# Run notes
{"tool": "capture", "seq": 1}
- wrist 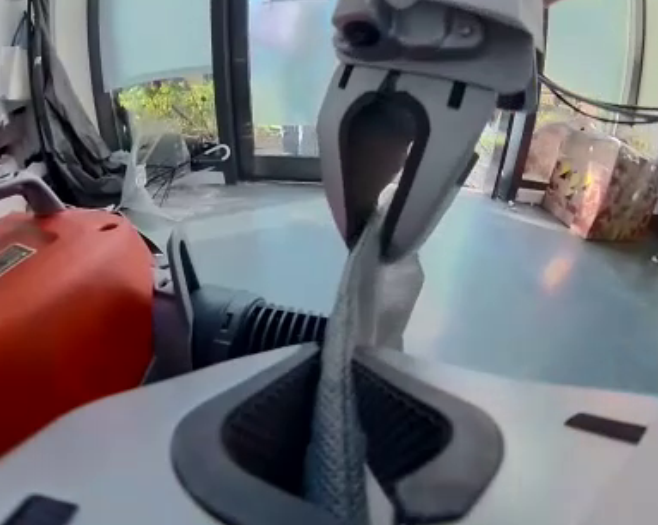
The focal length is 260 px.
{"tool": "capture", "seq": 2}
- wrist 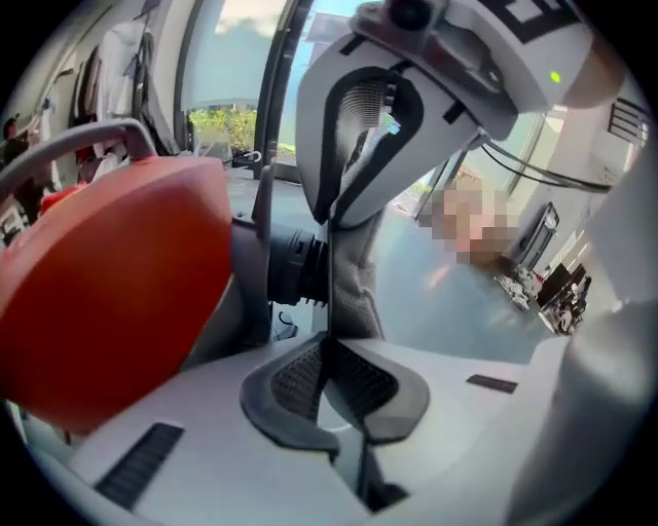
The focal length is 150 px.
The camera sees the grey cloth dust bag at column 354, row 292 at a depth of 111mm.
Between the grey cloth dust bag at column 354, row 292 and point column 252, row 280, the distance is 71mm.
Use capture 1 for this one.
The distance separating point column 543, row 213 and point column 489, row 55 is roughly 1547mm.
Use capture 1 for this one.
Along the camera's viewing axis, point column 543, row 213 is 1153mm out.
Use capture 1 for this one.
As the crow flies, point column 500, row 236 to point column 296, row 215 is 862mm.
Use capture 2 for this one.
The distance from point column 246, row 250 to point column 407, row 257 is 933mm.
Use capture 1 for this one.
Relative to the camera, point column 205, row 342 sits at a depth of 124mm.
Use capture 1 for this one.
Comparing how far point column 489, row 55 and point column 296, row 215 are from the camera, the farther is point column 296, row 215.
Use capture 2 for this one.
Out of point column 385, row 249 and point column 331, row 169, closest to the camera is point column 331, row 169.
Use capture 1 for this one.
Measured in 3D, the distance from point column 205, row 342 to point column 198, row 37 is 1496mm.
